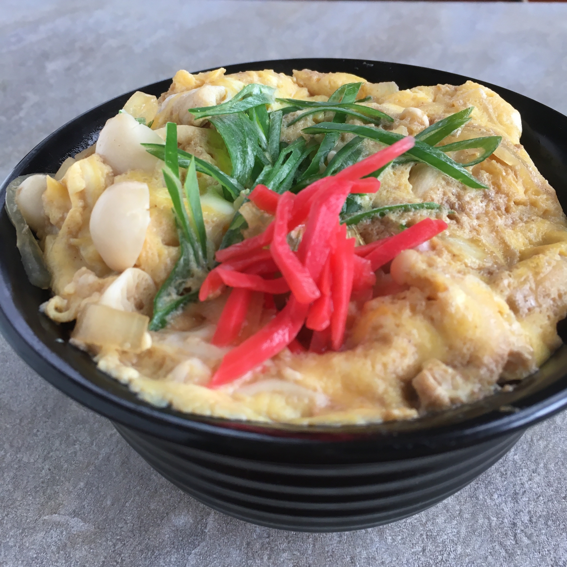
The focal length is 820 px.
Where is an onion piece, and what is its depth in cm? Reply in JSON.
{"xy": [26, 239], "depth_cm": 24.6}
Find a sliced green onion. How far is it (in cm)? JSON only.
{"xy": [416, 150], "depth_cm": 24.2}
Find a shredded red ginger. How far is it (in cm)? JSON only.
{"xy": [304, 267], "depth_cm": 20.4}
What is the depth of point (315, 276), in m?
0.205
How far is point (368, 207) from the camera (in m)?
0.238
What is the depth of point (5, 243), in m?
0.242
